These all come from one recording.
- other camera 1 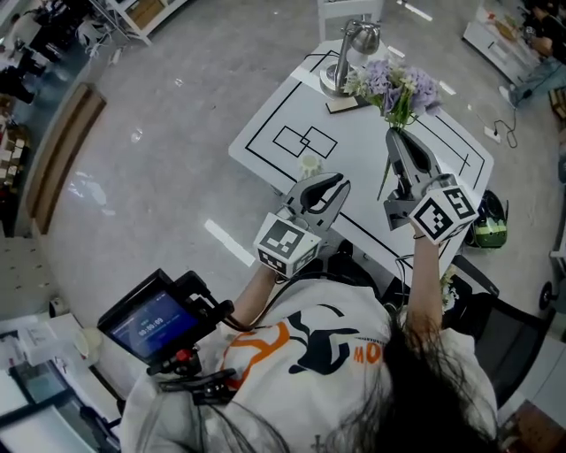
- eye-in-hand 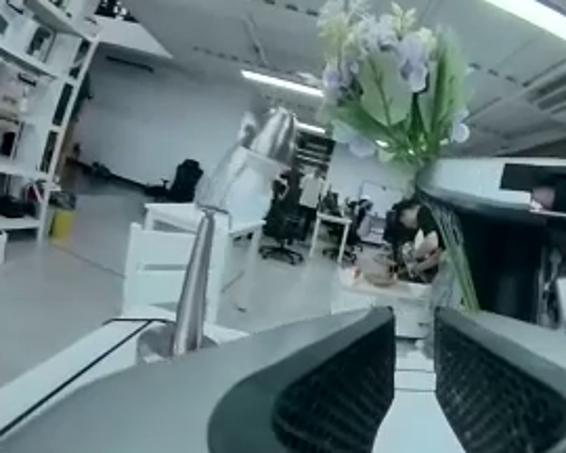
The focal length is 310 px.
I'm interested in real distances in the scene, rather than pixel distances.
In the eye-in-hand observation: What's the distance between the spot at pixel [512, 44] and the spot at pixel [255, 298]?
It's about 3.44 m.
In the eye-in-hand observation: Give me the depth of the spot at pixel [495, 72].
2.60 m.
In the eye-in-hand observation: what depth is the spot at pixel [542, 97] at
Its depth is about 2.40 m.
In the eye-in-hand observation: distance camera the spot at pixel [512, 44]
Depth: 2.03 m.
